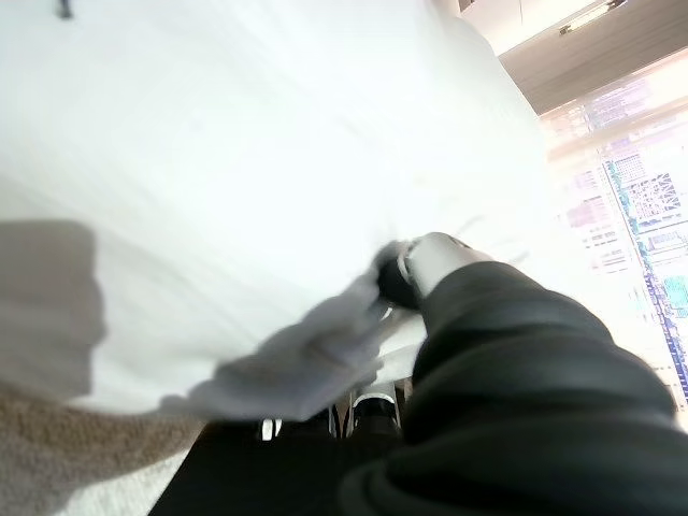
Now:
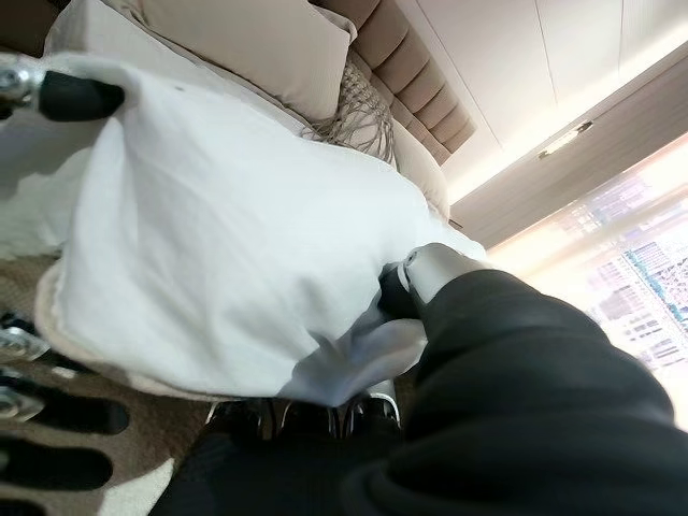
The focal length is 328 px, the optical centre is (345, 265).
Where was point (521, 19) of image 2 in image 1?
out of view
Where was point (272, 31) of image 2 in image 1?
out of view
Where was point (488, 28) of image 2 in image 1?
out of view
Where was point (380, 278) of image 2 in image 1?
moved
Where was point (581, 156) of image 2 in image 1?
[599, 44]
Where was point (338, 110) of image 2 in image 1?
out of view
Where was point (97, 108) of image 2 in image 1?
out of view
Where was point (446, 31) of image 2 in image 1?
out of view
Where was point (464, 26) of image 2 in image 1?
out of view
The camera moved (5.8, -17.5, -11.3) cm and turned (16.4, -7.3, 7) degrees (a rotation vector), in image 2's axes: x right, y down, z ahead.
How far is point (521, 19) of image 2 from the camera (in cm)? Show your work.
Same point in image 1: out of view, so can't triangulate
Depth by eye: about 141.4 cm
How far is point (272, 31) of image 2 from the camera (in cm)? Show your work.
Same point in image 1: out of view, so can't triangulate
Depth by eye: about 84.9 cm
